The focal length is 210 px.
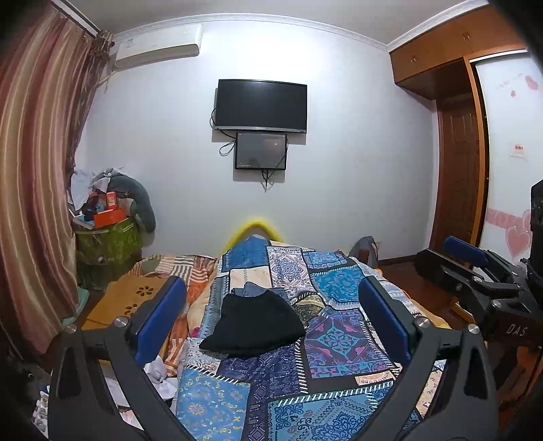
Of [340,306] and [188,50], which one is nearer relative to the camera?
[340,306]

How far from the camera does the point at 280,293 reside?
28.04 inches

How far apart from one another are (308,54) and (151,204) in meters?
1.928

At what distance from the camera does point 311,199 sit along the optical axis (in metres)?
1.765

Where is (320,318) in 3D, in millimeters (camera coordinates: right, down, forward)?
(131, 270, 515)

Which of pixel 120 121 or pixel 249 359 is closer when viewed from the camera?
pixel 249 359

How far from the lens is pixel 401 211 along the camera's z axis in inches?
77.64

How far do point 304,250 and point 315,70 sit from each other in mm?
1582

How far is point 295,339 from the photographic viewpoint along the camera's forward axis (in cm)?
43.6

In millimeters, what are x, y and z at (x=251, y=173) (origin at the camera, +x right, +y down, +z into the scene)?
(-169, -360, 1637)

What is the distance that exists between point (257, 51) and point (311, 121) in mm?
812

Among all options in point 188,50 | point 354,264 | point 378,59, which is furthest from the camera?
point 378,59

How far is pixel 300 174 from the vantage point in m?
1.701

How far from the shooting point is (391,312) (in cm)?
7.7

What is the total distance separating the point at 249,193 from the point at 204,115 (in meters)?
0.751

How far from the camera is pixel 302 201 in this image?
175.8 cm

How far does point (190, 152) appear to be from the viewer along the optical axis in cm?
151.6

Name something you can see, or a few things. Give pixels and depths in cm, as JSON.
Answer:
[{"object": "folded black pants", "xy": [253, 322], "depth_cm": 49.2}, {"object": "blue patchwork quilt", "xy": [339, 336], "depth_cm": 46.4}]
